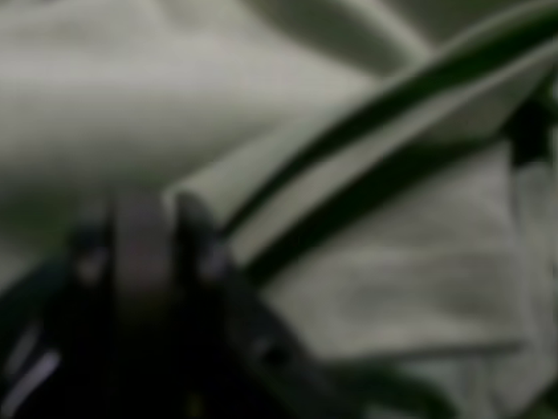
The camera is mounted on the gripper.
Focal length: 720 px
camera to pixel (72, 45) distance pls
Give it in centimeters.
Approx. 14.4cm.
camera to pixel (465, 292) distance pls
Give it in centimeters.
Approx. 17.5cm.
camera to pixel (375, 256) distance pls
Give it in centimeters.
Approx. 16.9cm.
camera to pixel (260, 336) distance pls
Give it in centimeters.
Approx. 8.6cm.
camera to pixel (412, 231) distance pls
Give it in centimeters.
Approx. 17.5cm.
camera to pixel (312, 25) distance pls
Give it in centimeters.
Approx. 17.3cm.
